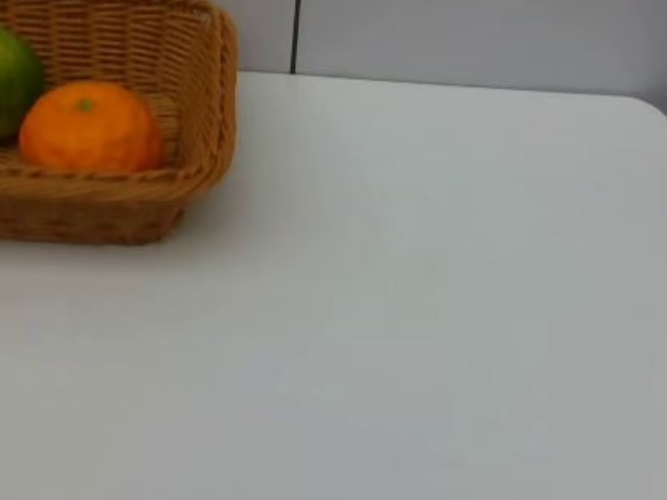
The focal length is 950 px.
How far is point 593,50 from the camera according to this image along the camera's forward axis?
0.709 metres

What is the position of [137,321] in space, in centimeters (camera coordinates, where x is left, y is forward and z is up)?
(10.4, 50.8, -3.8)

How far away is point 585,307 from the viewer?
0.553 meters

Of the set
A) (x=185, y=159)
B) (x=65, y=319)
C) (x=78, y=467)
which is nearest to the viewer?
(x=78, y=467)

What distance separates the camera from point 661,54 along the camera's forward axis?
0.715m

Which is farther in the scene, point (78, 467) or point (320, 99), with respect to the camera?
point (320, 99)

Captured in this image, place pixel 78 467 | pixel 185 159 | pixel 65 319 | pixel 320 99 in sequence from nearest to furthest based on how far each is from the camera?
1. pixel 78 467
2. pixel 65 319
3. pixel 185 159
4. pixel 320 99

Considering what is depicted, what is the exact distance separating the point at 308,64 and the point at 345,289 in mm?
225

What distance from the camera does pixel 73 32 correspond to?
634mm

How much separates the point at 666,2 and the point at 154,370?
0.447 meters

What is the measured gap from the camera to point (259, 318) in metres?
0.519

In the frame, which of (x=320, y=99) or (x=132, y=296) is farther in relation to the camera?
(x=320, y=99)

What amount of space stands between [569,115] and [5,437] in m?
0.458

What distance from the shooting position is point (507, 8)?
68.1 centimetres

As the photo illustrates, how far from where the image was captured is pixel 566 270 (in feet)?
1.892

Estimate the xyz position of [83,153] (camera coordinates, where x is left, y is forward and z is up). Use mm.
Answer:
(131, 510, 51)

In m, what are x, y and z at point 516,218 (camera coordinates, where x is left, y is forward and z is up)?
(-0.117, 0.610, 0.020)

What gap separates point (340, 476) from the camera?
17.56 inches

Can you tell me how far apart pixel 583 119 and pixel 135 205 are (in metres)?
0.363

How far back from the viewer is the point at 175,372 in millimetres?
484

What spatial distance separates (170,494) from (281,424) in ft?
0.214

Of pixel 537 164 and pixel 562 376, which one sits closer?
pixel 562 376

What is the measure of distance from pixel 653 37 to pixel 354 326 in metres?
0.345
